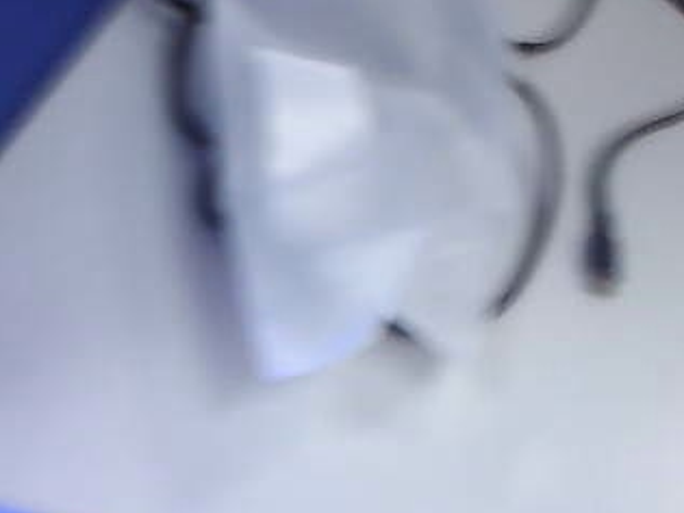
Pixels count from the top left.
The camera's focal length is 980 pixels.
Of the spot at pixel (520, 198) and the spot at pixel (428, 242), the one with the larger depth is the spot at pixel (520, 198).
The depth of the spot at pixel (5, 211) is 317 mm.
Between the spot at pixel (637, 3) and the spot at pixel (646, 157), the lens is nearest to the spot at pixel (646, 157).
The spot at pixel (535, 118) lies at roughly 368 mm from the camera.
From the viewpoint of this photo, the spot at pixel (402, 11) is 340 mm away.
